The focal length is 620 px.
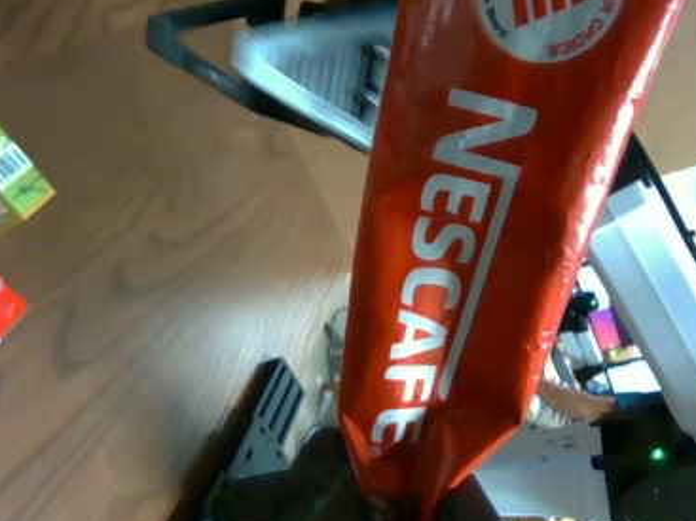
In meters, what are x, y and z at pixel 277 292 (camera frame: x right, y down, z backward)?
(-0.089, 0.042, -0.809)

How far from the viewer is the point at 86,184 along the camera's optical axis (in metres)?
0.569

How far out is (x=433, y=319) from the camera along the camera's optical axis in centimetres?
7.9

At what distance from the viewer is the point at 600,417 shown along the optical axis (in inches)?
17.76

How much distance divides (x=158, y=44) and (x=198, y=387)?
0.395m

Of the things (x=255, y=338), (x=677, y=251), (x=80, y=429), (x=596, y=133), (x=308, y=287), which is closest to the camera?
(x=596, y=133)

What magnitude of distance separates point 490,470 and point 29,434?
33.5 centimetres

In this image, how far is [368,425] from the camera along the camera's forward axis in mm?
81

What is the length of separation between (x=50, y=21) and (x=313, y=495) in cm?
48.3

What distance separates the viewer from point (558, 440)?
44.9 cm

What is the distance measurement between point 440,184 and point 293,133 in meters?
0.929

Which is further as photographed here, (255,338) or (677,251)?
(255,338)

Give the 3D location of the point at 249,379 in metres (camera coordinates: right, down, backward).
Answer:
(-0.110, 0.135, -0.701)

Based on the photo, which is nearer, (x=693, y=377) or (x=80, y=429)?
(x=693, y=377)

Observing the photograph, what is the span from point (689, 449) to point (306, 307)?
55.8 centimetres

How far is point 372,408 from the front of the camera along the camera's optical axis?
8.1cm

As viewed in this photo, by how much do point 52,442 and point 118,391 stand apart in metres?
0.076

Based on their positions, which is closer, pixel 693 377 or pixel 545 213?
pixel 545 213

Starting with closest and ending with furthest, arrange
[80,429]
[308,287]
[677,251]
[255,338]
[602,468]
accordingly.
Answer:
[677,251] → [602,468] → [80,429] → [255,338] → [308,287]

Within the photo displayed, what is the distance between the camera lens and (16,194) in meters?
0.433

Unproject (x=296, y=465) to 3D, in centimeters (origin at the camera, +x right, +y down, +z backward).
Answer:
(-4.2, 17.2, -51.4)

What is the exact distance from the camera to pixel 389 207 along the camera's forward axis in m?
0.077

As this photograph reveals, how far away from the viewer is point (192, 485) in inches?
22.66
